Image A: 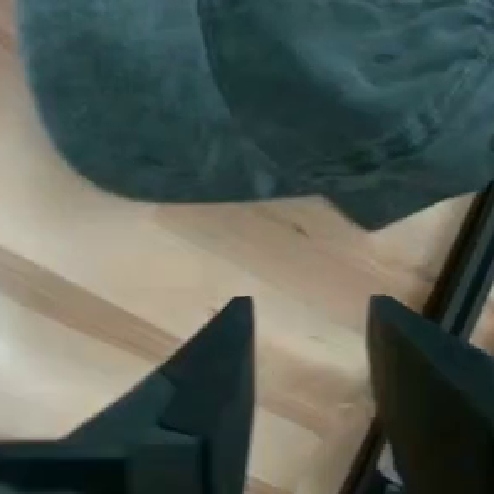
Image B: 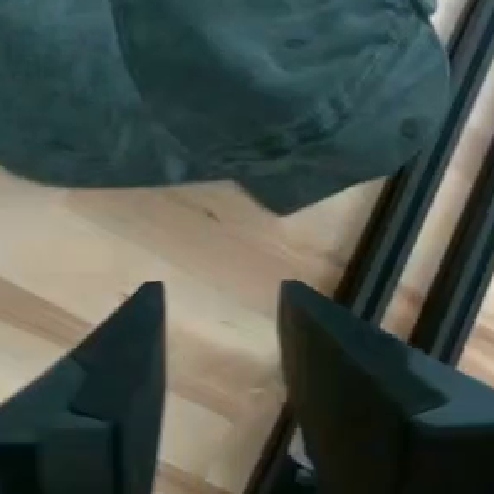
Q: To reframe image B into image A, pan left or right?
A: left
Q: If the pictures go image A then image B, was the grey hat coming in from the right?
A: yes
